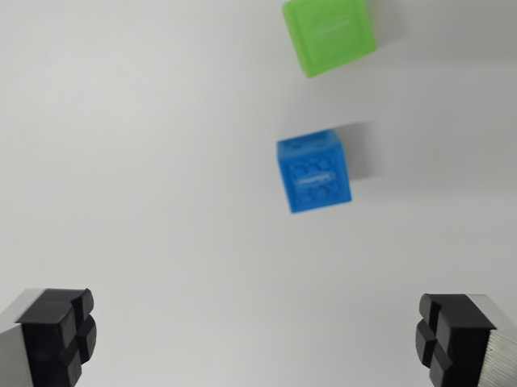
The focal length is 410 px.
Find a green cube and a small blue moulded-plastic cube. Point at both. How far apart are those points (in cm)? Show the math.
Green cube: pixel (331, 31), depth ≈ 29.6 cm
Small blue moulded-plastic cube: pixel (311, 159), depth ≈ 33.6 cm
Offset in the image plane ≈ 8.9 cm
Depth offset = 33.6 - 29.6 = 4.0 cm
Total distance = sqrt(offset in the image plane^2 + depth offset^2) = sqrt(8.9^2 + 4.0^2) = 9.8 cm
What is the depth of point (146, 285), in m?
0.445
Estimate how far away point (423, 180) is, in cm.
39.1
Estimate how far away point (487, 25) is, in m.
0.339
